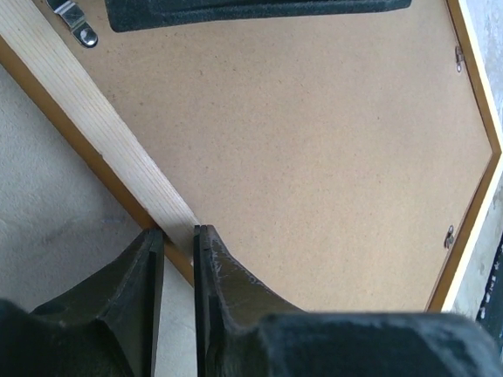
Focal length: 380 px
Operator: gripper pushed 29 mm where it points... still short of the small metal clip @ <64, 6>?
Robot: yep
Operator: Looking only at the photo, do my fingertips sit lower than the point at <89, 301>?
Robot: nope
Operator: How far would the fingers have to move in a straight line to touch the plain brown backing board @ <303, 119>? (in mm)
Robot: 102
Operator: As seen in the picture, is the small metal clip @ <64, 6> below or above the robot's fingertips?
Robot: above
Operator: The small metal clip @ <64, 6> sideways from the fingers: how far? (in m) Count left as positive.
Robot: +0.039
